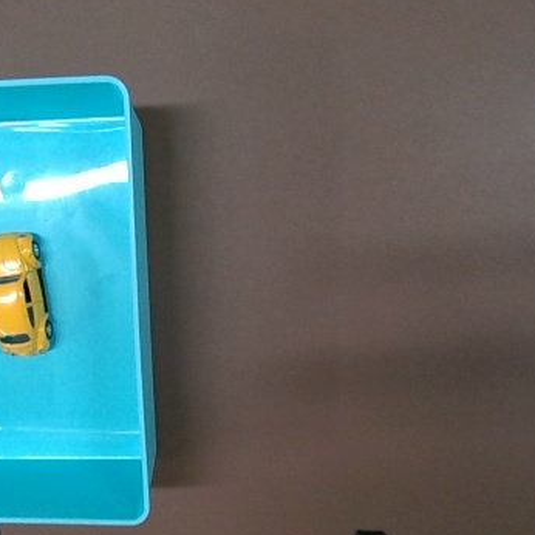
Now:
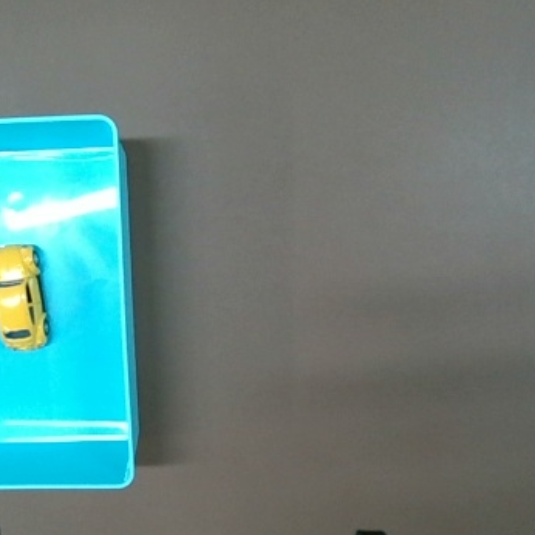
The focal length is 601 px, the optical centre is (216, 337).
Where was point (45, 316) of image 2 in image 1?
[47, 316]
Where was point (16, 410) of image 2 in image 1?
[15, 423]
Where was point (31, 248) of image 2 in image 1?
[30, 237]
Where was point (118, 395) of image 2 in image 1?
[131, 410]
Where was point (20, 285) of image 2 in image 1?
[17, 281]
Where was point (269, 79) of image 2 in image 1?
[315, 33]
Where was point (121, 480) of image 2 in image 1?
[135, 515]
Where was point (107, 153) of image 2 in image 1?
[118, 124]
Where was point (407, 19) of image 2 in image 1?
out of view
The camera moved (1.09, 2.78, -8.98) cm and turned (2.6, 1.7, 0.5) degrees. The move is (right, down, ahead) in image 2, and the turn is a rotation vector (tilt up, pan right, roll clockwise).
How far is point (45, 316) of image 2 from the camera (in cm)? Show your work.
In image 1: (47, 316)
Lens distortion: small
Without the rotation = (47, 316) rotated by (-2.6, -1.7, -0.5) degrees = (28, 345)
Parallax in y = 345 - 316 = 29 px
Pixels from centre = 345 - 337 = 8 px
Depth = (focal length * move down - pixels from centre * move ahead) / parallax = (601 * 2.78 - 8 * (-8.98)) / 29 = (1670.78 - (-71.84)) / 29 = 1742.62 / 29 = 60.1 cm
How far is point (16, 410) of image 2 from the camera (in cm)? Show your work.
In image 1: (15, 423)
Lens distortion: small
Without the rotation = (15, 423) rotated by (-2.6, -1.7, -0.5) degrees = (-6, 454)
Parallax in y = 454 - 410 = 44 px
Pixels from centre = 454 - 337 = 117 px
Depth = (focal length * move down - pixels from centre * move ahead) / parallax = (601 * 2.78 - 117 * (-8.98)) / 44 = (1670.78 - (-1050.66)) / 44 = 2721.44 / 44 = 61.9 cm
